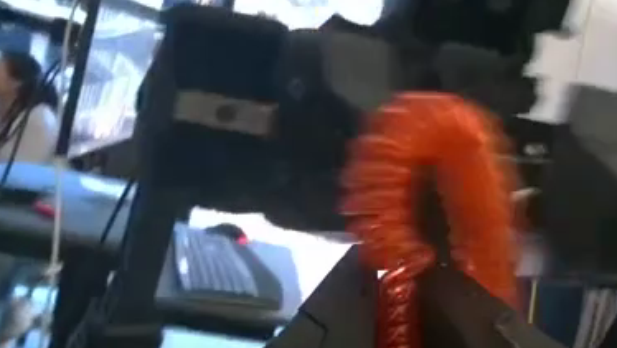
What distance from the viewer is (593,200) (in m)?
0.138

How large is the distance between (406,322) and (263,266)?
3.597ft

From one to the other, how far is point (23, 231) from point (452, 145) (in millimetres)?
927

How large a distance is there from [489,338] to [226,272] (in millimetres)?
1009

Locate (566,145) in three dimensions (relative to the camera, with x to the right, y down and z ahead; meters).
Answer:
(0.076, -0.008, 0.152)

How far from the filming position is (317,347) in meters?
0.065

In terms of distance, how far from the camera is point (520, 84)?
18.5 centimetres

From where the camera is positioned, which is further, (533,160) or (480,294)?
(533,160)

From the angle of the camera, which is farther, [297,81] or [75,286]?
[75,286]

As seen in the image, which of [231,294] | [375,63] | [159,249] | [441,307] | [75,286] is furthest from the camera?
[231,294]

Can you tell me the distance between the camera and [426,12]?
0.625ft

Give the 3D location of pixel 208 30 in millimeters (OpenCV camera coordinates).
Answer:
(-30, -44, 166)

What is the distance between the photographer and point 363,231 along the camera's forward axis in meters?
0.093

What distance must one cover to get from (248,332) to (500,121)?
0.837 m

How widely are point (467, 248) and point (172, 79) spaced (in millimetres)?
112

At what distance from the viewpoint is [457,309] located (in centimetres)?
7.4

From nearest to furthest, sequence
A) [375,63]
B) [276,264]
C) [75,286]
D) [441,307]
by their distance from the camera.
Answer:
[441,307] → [375,63] → [75,286] → [276,264]

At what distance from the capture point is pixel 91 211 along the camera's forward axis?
989mm

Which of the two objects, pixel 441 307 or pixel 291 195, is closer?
pixel 441 307

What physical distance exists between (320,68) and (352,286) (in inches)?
3.48

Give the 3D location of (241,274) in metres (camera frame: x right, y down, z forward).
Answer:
(-0.131, 0.200, 1.068)

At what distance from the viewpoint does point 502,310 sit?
0.073 metres

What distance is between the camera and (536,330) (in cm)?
6.8
